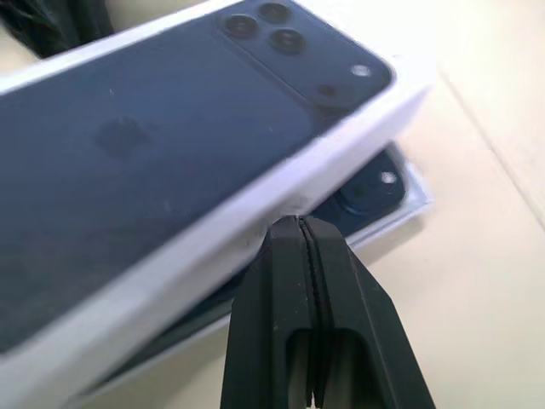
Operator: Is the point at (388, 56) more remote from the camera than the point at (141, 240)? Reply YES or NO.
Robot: YES.
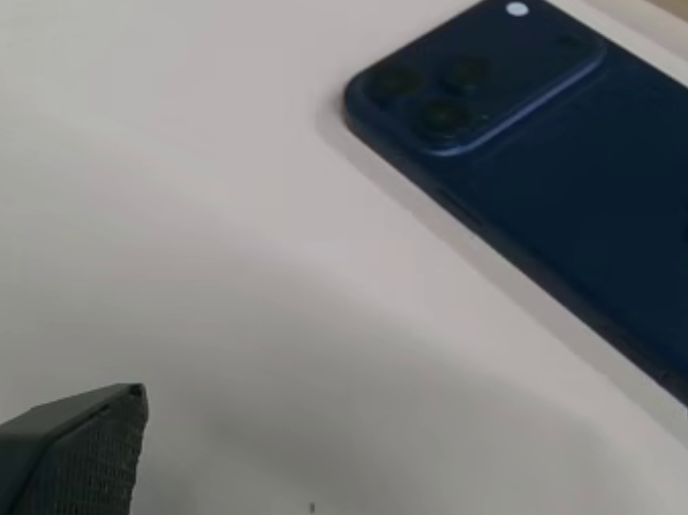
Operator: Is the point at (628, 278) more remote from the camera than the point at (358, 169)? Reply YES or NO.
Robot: NO.
